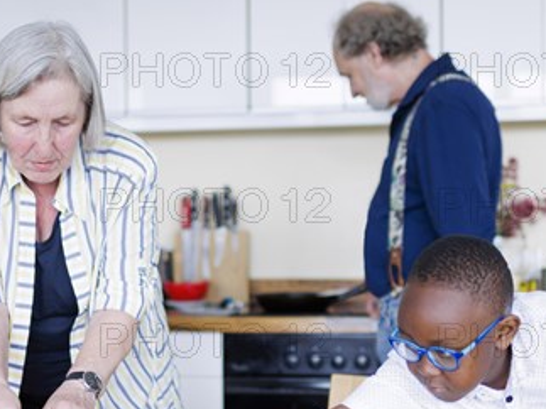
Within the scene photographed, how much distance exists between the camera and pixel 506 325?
1.48 m

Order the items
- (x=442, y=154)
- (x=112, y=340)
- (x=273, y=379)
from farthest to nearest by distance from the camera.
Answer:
1. (x=273, y=379)
2. (x=442, y=154)
3. (x=112, y=340)

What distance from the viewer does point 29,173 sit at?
1.73 m

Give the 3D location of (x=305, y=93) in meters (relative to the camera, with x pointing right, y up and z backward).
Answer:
(0.10, 0.34, -3.27)

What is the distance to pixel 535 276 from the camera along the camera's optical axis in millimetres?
3283

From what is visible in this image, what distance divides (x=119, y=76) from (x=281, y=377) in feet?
3.58

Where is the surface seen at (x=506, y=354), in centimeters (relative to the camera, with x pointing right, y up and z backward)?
(34, -22, -154)

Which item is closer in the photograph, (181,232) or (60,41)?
(60,41)

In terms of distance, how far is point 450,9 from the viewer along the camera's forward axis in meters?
3.15

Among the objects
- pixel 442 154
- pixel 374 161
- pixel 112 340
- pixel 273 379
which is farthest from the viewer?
pixel 374 161

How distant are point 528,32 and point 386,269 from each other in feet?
3.55

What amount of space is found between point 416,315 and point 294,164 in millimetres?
2158

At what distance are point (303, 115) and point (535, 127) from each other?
2.44 feet

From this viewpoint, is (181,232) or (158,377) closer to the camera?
(158,377)

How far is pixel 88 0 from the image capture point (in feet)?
11.0

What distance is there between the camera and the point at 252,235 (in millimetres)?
3561

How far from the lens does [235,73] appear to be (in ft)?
10.8

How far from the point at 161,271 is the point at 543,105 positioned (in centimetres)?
130

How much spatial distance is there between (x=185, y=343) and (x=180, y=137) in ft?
2.90

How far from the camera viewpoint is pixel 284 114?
3274 millimetres

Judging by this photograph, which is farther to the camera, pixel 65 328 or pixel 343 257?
pixel 343 257

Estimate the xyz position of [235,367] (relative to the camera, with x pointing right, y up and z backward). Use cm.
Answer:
(-10, -45, -296)

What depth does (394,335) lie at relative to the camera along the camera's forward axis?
1433 millimetres
